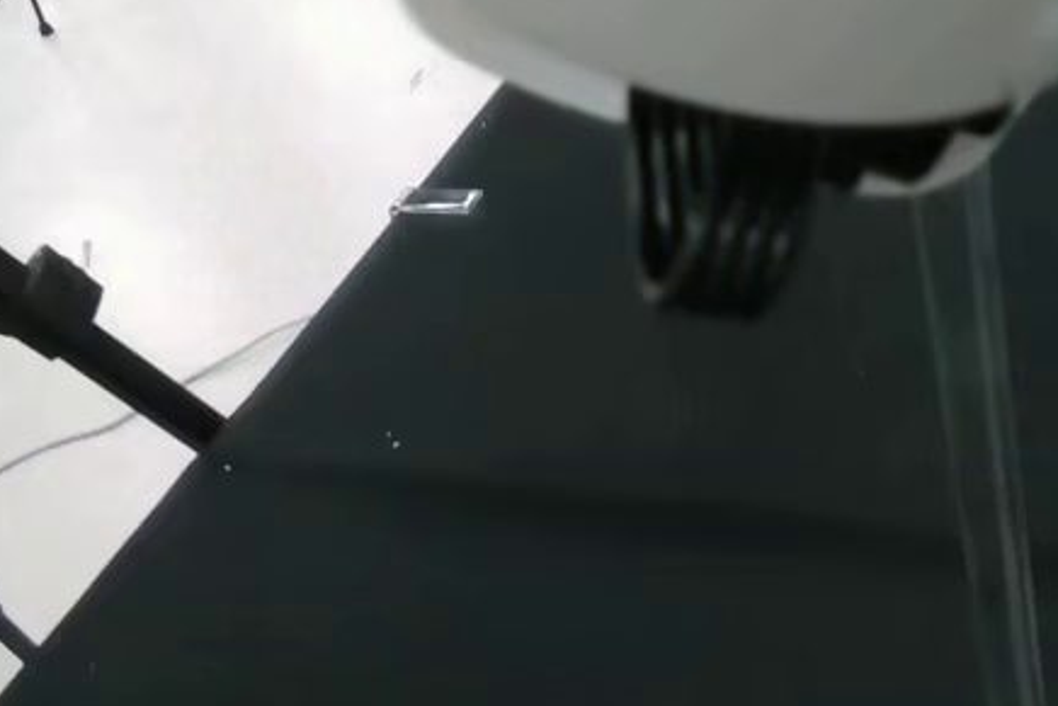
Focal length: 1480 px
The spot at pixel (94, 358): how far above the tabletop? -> It's 1.7 inches up.
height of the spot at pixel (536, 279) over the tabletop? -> Its height is 0.0 inches.
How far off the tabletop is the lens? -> The camera is at 14.7 inches.
